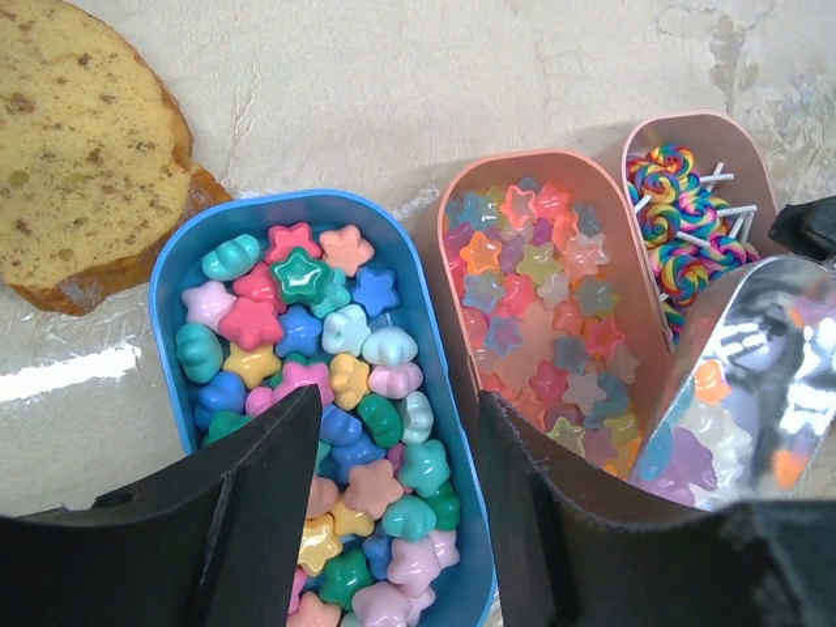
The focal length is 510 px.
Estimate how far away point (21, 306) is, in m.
0.199
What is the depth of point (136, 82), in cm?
19.9
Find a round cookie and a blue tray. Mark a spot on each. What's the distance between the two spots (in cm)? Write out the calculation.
Round cookie: pixel (79, 143), depth: about 19.1 cm
Blue tray: pixel (163, 281), depth: about 18.1 cm
Gap across the image: about 6.5 cm
Depth gap = 19.1 - 18.1 = 1.0 cm
Straight-line distance = sqrt(gap across the image^2 + depth gap^2) = sqrt(6.5^2 + 1.0^2) = 6.6 cm
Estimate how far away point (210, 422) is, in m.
0.185
